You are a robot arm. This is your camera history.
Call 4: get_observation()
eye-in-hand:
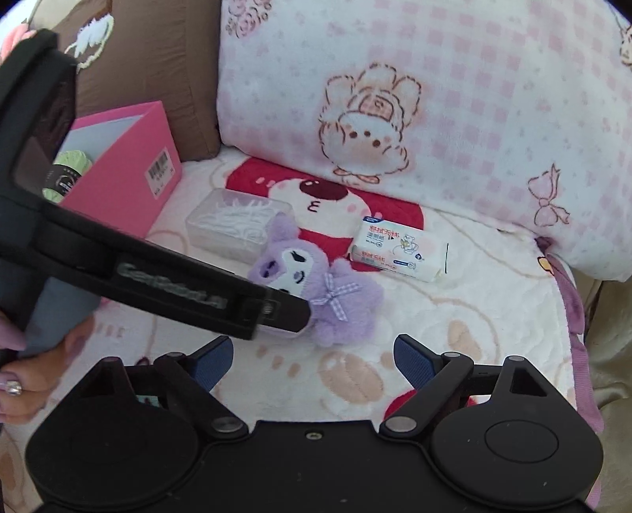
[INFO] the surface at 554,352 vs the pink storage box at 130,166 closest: The surface at 554,352.
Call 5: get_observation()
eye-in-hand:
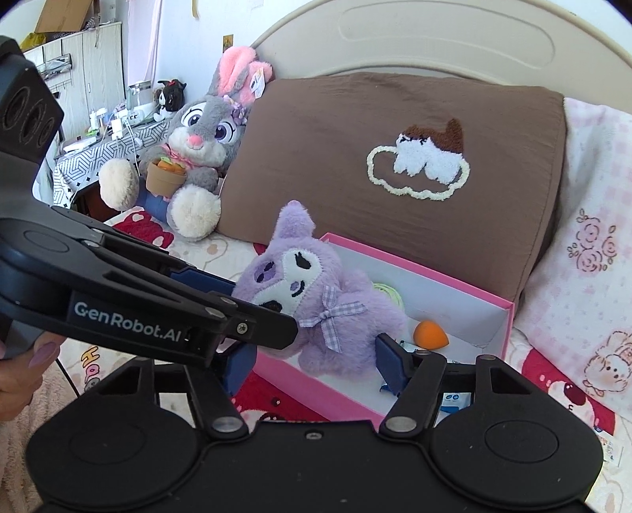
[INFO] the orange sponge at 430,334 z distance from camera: 38.1 centimetres.
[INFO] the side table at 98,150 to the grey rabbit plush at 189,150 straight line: 73.4 centimetres.
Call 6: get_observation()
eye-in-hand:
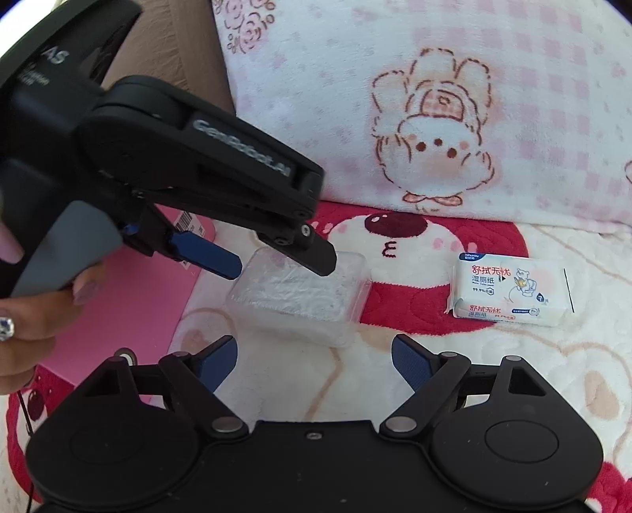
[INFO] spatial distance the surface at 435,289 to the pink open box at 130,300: 22.0 centimetres.
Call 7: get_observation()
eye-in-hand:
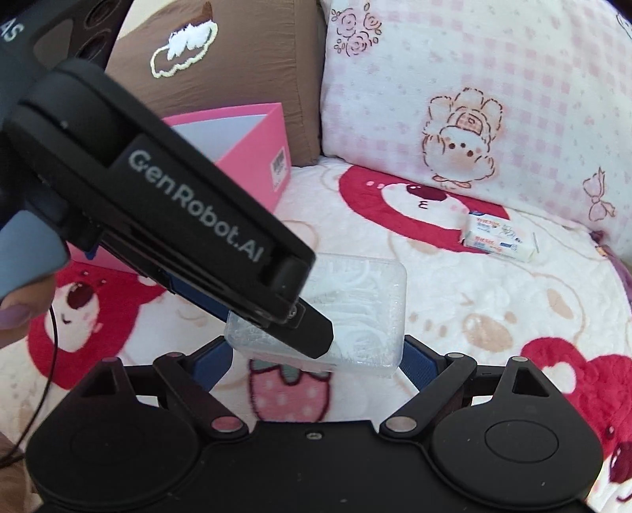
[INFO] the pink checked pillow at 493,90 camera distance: 24.9 centimetres.
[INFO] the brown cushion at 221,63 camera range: 32.3 centimetres.
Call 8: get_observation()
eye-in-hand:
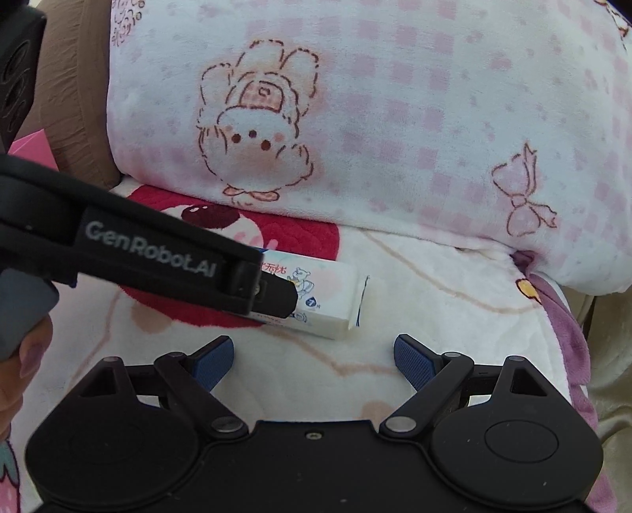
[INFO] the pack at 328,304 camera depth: 15.8 centimetres.
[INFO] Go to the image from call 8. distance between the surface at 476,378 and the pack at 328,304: 9.1 centimetres.
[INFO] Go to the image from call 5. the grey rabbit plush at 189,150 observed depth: 58.1 centimetres.
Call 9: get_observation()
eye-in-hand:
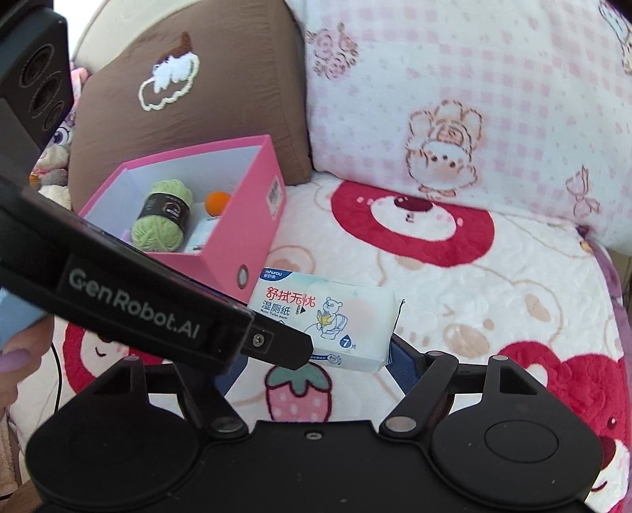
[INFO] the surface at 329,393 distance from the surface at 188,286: 21.1 centimetres.
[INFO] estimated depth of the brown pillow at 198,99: 36.0 centimetres.
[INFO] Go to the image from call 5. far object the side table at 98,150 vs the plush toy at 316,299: The side table.
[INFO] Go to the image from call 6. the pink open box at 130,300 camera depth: 18.6 centimetres.
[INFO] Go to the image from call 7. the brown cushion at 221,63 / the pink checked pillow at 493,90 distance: 36.0 centimetres.
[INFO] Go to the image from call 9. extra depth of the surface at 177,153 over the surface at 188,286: 32.4 centimetres.
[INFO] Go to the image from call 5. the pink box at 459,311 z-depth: 36.9 centimetres.
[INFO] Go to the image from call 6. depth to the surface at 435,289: 19.5 centimetres.
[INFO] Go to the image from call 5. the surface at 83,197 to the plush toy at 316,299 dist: 136.2 centimetres.
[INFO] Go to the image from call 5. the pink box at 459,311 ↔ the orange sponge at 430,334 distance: 5.2 centimetres.
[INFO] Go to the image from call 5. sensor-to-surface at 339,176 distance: 44.7 centimetres.
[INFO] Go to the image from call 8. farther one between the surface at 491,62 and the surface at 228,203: The surface at 228,203.
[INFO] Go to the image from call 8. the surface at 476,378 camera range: 8.2 centimetres.
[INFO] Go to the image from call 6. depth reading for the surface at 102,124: 6.0 centimetres.
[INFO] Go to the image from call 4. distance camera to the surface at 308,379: 19.9 centimetres.
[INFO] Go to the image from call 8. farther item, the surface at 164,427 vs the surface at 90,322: The surface at 90,322.
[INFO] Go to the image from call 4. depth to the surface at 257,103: 28.4 centimetres.
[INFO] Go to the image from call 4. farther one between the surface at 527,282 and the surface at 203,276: The surface at 527,282.
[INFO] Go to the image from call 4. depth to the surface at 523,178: 23.8 centimetres.
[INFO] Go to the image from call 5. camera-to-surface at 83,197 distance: 98.6 centimetres.
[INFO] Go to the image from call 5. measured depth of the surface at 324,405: 30.5 centimetres.
